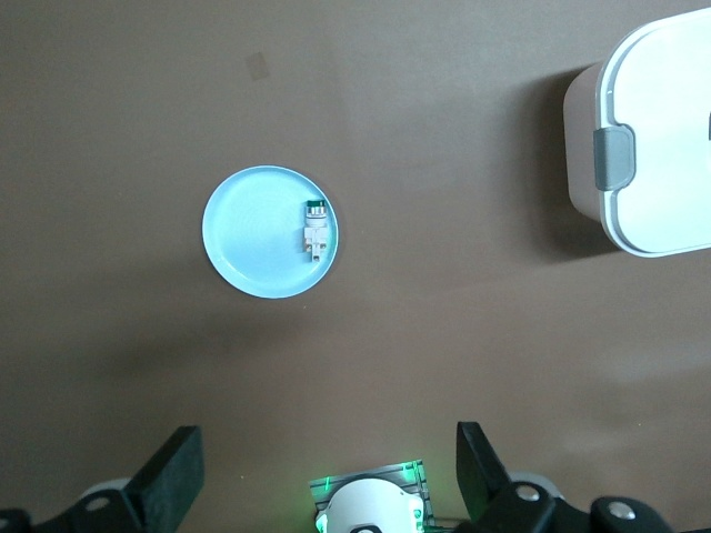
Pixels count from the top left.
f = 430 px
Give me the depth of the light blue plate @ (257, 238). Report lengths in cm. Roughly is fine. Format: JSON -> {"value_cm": 60}
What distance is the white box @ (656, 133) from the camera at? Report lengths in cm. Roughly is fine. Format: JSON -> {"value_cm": 43}
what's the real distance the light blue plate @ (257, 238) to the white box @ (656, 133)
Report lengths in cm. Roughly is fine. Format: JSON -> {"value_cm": 48}
